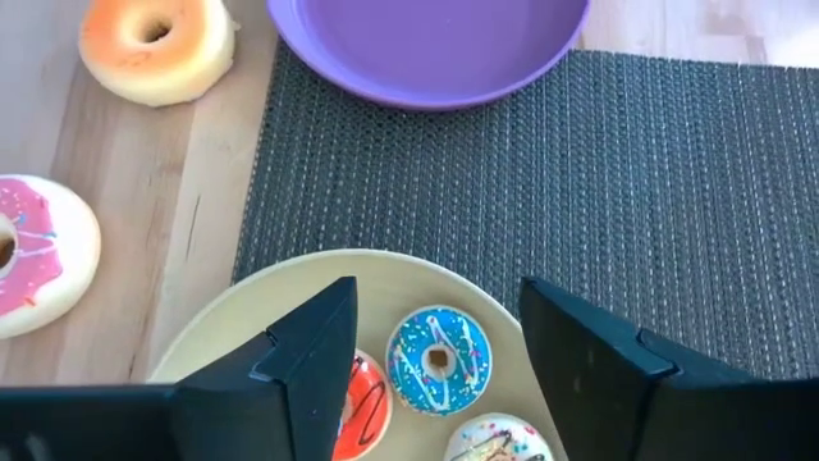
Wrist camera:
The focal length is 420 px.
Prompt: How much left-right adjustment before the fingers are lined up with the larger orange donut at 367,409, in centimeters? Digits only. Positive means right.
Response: -2.8

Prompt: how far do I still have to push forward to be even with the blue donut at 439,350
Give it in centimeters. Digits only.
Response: 6.9

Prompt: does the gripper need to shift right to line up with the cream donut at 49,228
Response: No

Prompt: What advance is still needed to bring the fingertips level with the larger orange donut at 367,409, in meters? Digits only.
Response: 0.050

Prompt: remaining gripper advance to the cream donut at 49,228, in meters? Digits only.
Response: 0.093

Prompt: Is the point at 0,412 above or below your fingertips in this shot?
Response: Below

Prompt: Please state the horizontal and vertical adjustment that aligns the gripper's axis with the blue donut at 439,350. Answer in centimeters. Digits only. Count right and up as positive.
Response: (0.5, -6.6)

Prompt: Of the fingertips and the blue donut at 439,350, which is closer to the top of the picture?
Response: The fingertips

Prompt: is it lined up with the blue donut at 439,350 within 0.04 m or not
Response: No

